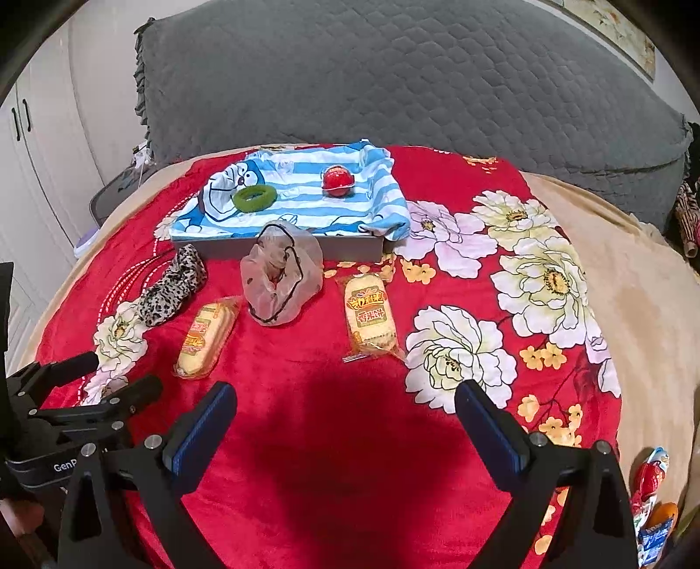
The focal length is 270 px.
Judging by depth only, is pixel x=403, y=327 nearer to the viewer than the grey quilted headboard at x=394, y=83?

Yes.

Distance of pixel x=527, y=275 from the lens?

26.4 centimetres.

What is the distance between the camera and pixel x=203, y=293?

30.0 centimetres.

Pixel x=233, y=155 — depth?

56.3 centimetres.

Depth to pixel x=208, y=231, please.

34.8 centimetres.

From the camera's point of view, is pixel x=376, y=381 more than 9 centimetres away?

Yes.

